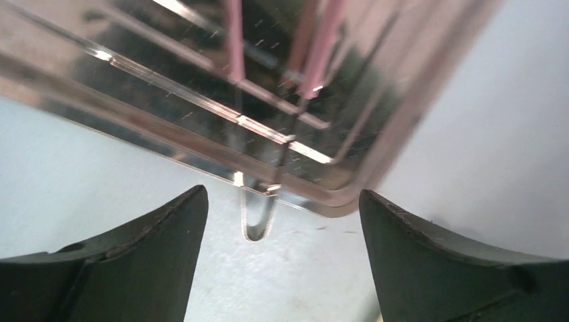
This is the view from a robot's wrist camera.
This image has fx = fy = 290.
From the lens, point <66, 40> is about 15.9 cm away.
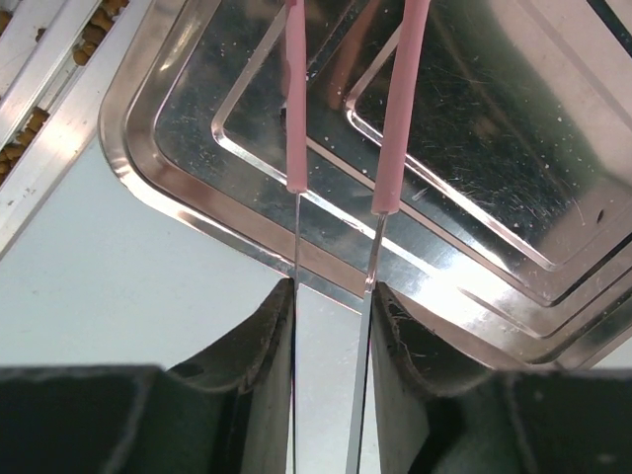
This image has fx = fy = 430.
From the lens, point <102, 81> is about 20.6 cm away.
